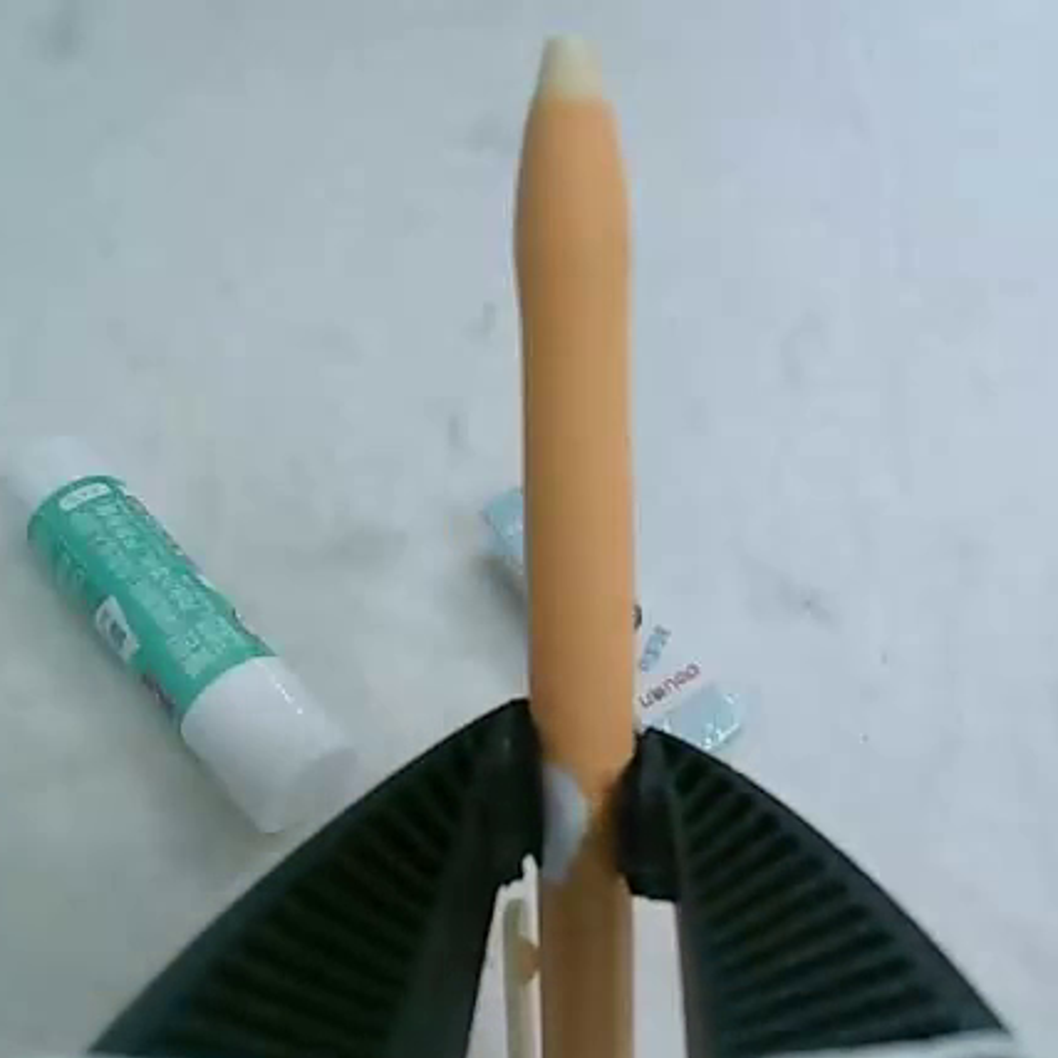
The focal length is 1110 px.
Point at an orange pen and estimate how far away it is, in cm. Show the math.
Position in the image: (576, 375)
Edge pixels: (529, 615), (636, 613)
Apparent span = sqrt((636 - 529)**2 + (615 - 613)**2) = 107 px
Physical span ~ 1.2 cm
Depth = focal length * physical span / apparent span = 1110 * 1.2 / 107 = 12.4 cm
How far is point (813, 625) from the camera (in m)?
0.207
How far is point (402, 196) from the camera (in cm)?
24.3
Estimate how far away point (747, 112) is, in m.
0.265
